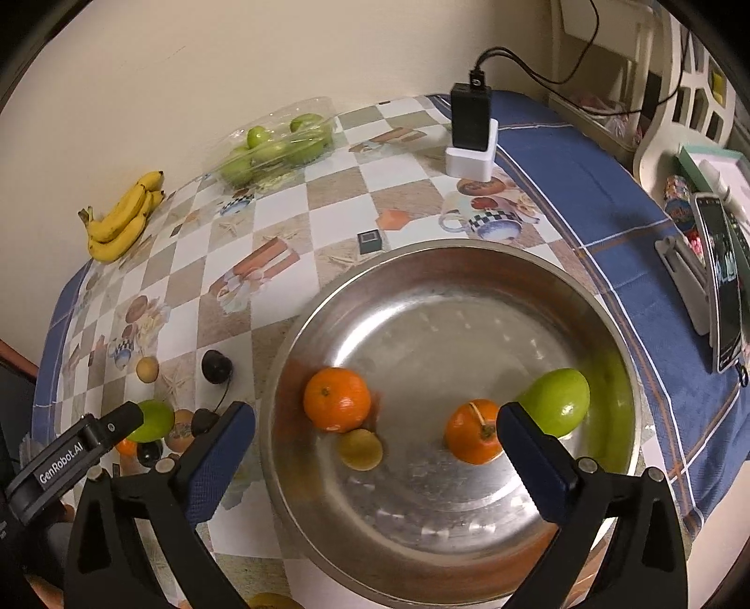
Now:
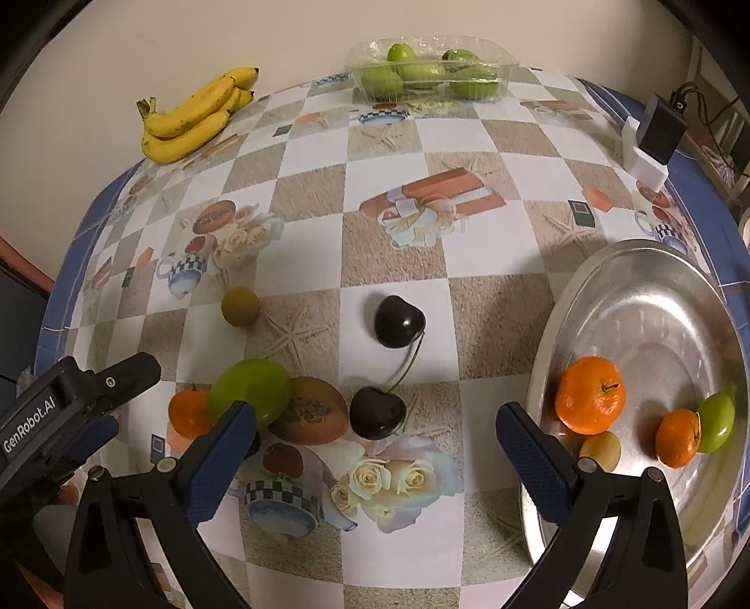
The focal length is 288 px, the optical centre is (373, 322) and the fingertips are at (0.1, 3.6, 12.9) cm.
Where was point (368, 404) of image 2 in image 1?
[197, 419]
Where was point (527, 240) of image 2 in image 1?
[310, 284]
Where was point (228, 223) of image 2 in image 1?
[144, 313]
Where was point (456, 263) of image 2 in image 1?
[257, 318]
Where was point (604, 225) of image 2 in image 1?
[393, 243]
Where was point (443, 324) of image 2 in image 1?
[246, 363]
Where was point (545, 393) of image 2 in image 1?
[283, 403]
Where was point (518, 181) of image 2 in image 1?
[315, 234]
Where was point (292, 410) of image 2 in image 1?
[175, 431]
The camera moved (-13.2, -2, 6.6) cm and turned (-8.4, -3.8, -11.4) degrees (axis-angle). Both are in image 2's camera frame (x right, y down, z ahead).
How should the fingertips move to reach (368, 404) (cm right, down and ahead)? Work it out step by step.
Same point in image 1: (197, 419)
Lens distortion: too large to triangulate
Estimated depth ≈ 13.5 cm
Right of the camera ≈ -0.2 cm
Down from the camera ≈ 4.0 cm
Offset = (right, down, depth) − fingertips = (-0.2, 4.0, 13.5) − (0.1, 3.6, 12.9) = (-0.3, 0.4, 0.6) cm
Is that point where the fingertips would close? yes
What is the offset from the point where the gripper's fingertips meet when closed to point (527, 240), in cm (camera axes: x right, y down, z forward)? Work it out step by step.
Same point in image 1: (310, 284)
Lens distortion: too large to triangulate
Estimated depth ≈ 17.0 cm
Right of the camera ≈ 10.5 cm
Down from the camera ≈ -5.6 cm
Offset = (right, down, depth) − fingertips = (10.5, -5.6, 17.0) − (0.1, 3.6, 12.9) = (10.4, -9.2, 4.1) cm
Is that point where the fingertips would close? no
